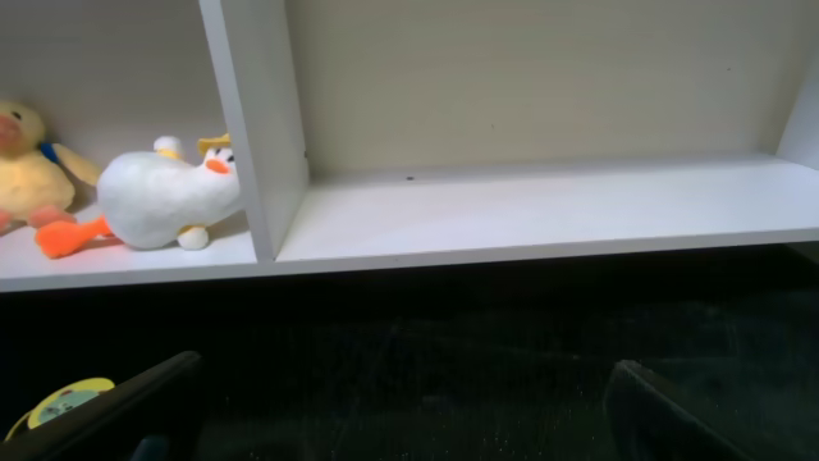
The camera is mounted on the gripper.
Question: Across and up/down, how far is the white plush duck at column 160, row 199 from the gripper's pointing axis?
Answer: left by 7.5 in, down by 2.0 in

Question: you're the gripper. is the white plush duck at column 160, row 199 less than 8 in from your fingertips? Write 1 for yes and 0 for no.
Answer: 0

